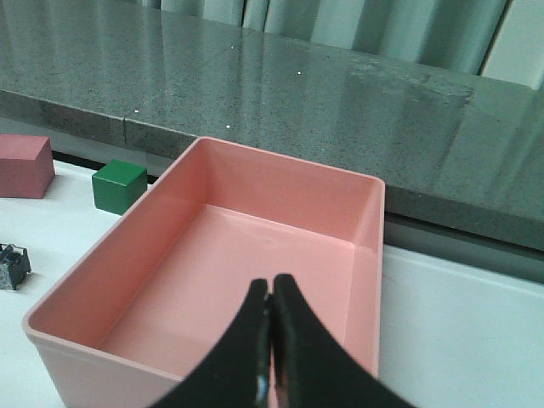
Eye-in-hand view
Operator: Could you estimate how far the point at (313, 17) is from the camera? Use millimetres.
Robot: Roughly 1085 mm.
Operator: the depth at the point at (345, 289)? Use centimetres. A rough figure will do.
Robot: The point at (345, 289) sits about 48 cm away.
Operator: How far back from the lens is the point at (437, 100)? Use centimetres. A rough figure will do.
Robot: The point at (437, 100) sits about 82 cm away.
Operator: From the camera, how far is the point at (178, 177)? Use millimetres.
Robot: Close to 476 mm.
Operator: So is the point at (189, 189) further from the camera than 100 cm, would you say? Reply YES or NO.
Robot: NO
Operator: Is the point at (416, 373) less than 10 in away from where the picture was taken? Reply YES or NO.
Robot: NO
